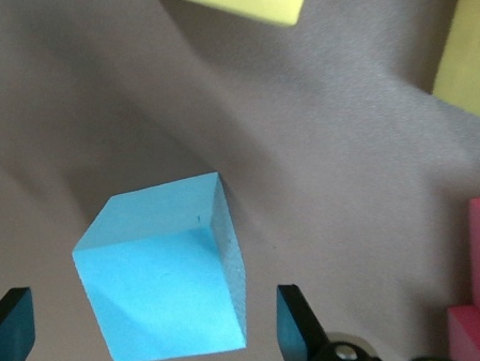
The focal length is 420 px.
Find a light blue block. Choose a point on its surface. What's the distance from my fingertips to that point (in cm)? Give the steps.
Where the fingertips would meet: pixel (155, 293), depth ~ 16.4 cm
Light blue block: pixel (161, 273), depth ~ 16.3 cm
Ahead = object depth - fingertip depth = 16.3 - 16.4 = -0.1 cm
Right of the fingertips ~ 0.2 cm
Down from the fingertips ~ -0.8 cm
Total distance = sqrt(ahead**2 + right**2 + down**2) = sqrt((-0.1)**2 + 0.2**2 + (-0.8)**2) = 0.8 cm
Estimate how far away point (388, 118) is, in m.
0.193
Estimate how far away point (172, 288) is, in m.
0.164
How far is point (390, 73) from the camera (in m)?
0.188
